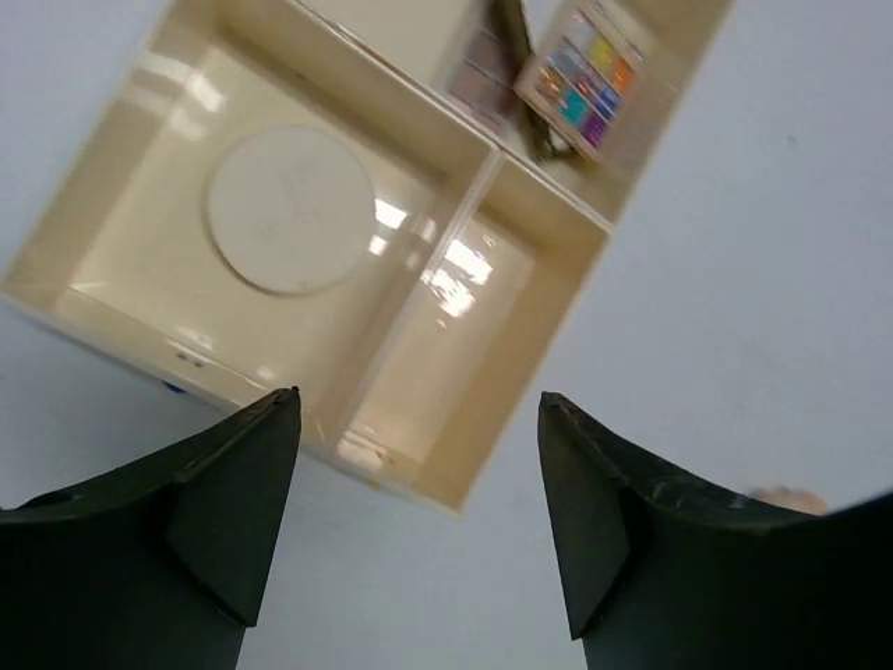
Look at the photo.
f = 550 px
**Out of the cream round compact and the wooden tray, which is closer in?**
The cream round compact

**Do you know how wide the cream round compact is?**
About 8.8 cm

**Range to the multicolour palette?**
About 31.6 cm

